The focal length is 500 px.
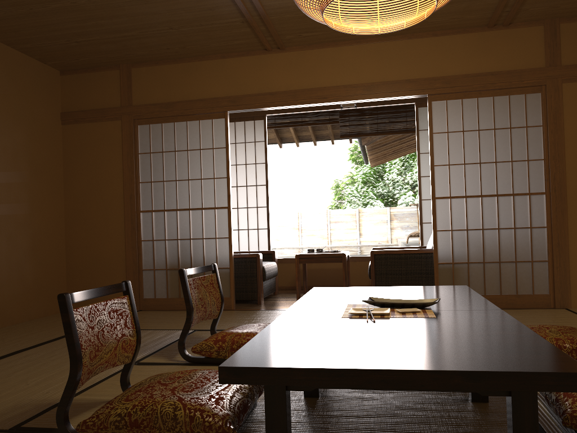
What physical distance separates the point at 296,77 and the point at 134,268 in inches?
97.3

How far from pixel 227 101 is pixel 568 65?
10.0 feet

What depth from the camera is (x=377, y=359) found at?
1.46 meters

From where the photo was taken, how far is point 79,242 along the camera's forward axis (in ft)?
17.0

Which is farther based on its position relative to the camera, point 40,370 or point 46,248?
point 46,248

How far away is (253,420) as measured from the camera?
197cm

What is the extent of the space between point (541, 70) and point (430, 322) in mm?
3314

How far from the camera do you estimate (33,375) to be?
276 cm

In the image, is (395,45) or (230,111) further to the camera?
(230,111)

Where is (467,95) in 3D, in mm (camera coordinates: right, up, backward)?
(1610, 1179, -4482)

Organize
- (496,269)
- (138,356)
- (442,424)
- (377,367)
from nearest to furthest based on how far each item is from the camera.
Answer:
(377,367)
(442,424)
(138,356)
(496,269)

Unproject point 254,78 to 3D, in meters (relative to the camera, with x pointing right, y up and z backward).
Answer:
(-0.32, 1.43, -4.82)

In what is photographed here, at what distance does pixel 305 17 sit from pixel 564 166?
8.34ft

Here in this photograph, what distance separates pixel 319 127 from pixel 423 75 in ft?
10.9

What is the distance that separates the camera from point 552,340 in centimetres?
247

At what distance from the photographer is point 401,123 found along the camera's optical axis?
6.29m

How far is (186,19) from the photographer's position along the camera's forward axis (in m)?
4.07

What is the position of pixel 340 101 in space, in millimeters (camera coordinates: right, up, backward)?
(486, 1169, -4663)

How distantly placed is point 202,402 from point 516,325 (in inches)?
47.3

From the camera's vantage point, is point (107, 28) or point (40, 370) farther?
point (107, 28)

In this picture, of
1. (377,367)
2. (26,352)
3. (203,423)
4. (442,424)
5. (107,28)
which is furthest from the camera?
(107,28)

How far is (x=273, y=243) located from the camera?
12.7 m

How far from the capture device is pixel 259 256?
5170 millimetres
